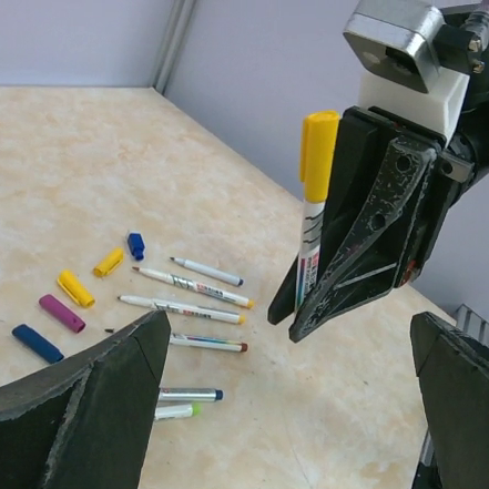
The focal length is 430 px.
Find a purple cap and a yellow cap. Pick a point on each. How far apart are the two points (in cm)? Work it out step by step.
Purple cap: at (52, 305), depth ≈ 36.2 cm
Yellow cap: at (318, 139), depth ≈ 17.5 cm
Difference across the image ≈ 22.7 cm
Depth difference = 36.2 - 17.5 = 18.7 cm
Straight-line distance = √(difference across the image² + depth difference²) = √(22.7² + 18.7²) = 29.4 cm
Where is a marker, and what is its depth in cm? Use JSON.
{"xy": [185, 263], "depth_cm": 49.0}
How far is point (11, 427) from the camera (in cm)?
6.5
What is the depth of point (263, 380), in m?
0.425
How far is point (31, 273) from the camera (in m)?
0.385
